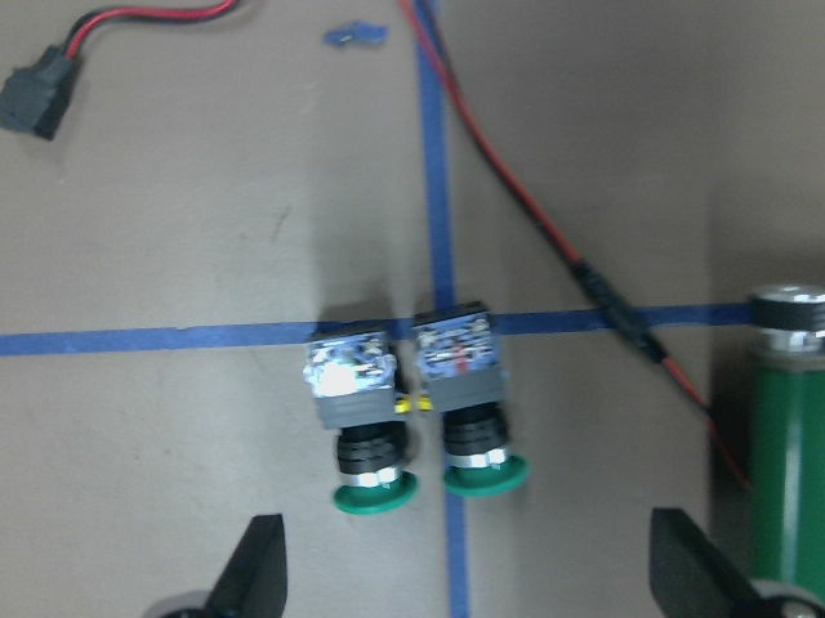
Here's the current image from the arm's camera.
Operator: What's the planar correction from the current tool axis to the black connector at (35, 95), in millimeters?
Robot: It's 167 millimeters left and 135 millimeters up in the gripper's frame.
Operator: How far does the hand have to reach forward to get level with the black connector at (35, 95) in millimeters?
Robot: Looks like 94 millimeters.
